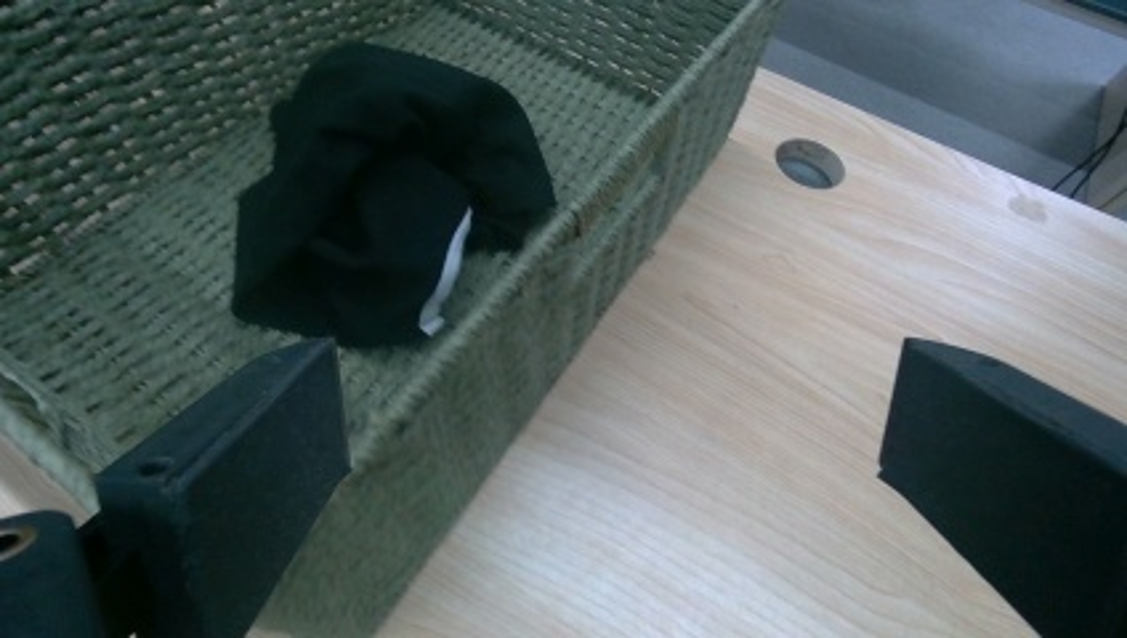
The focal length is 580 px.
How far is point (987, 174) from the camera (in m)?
0.411
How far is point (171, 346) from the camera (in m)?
0.279
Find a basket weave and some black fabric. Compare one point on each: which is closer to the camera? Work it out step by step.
Basket weave: at (142, 83), depth: about 29.5 cm
Black fabric: at (405, 139), depth: about 26.5 cm
Compare the depths: 26.5 < 29.5
Closer to the camera: black fabric
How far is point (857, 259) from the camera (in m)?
0.357
